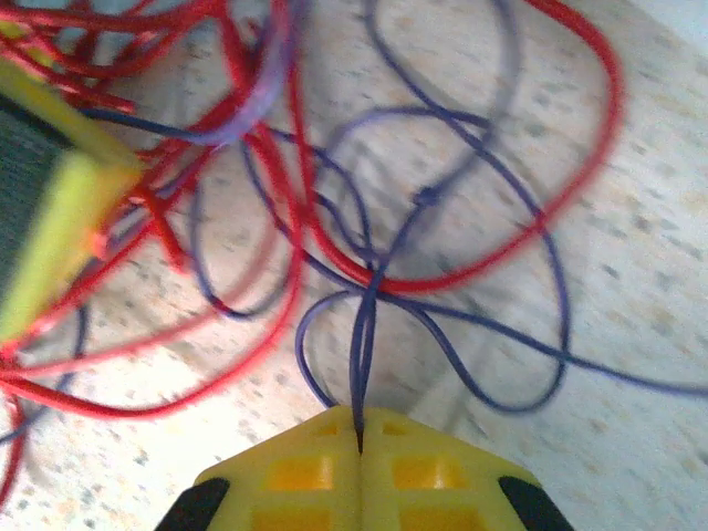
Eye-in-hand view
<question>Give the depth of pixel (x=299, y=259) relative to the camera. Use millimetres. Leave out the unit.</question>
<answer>99</answer>
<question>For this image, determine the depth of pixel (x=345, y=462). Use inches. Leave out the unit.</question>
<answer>2.7</answer>
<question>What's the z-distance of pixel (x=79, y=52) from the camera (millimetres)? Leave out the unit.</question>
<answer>109</answer>
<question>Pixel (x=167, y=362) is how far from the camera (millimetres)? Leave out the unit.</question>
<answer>104</answer>
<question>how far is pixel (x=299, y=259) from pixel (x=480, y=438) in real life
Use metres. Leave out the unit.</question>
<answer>0.056</answer>
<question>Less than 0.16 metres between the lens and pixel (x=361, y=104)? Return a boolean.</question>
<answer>true</answer>
